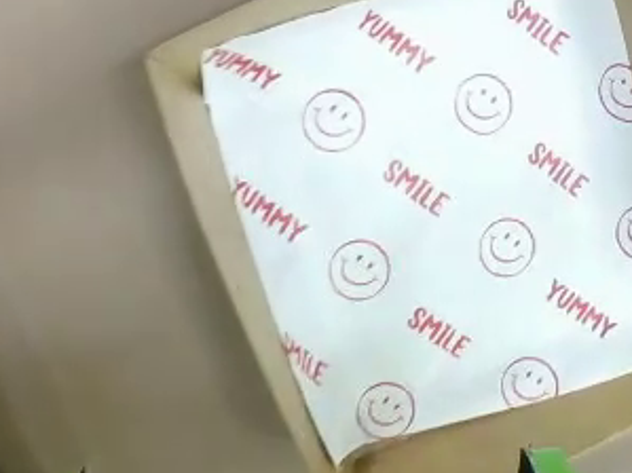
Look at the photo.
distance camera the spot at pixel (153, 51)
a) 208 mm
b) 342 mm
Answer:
a)
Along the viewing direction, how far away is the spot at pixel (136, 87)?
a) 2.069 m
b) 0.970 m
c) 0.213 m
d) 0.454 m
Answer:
c)
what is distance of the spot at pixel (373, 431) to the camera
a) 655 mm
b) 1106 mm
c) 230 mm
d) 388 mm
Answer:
c)
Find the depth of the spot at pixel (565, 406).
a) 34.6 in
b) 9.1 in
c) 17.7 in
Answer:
b)
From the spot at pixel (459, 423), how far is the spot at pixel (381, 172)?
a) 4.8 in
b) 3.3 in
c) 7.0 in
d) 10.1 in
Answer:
b)
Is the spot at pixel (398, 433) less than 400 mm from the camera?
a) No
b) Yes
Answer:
b)
